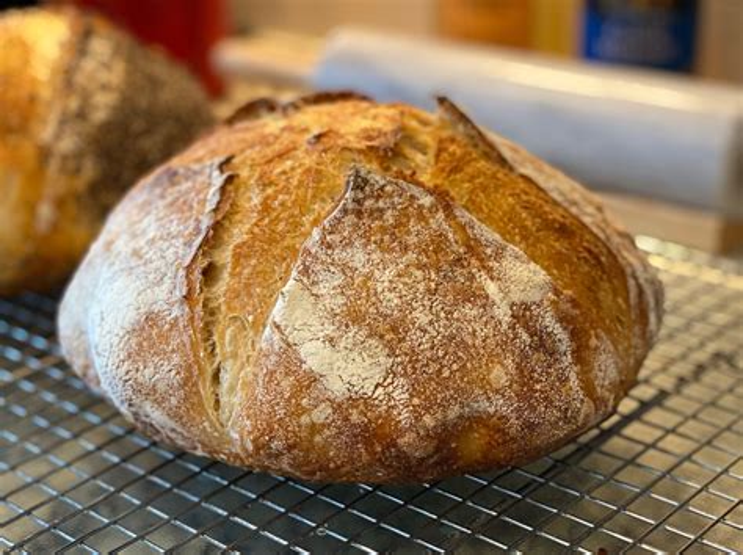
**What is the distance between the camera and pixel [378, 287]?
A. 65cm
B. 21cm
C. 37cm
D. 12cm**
A.

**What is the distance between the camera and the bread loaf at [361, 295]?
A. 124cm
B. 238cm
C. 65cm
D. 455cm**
C.

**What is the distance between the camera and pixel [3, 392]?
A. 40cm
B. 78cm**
B.

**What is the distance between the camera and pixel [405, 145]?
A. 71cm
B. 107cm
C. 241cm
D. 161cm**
A.

